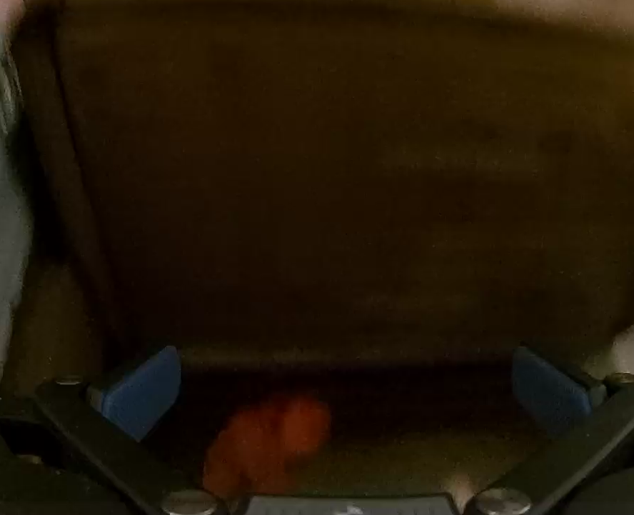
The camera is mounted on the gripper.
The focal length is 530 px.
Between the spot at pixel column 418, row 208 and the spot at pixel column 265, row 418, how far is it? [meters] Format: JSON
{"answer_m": 0.300}
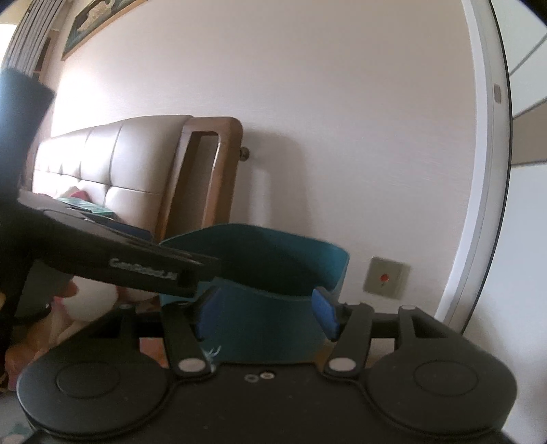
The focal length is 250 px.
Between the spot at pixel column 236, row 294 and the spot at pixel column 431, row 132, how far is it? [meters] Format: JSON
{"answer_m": 0.473}
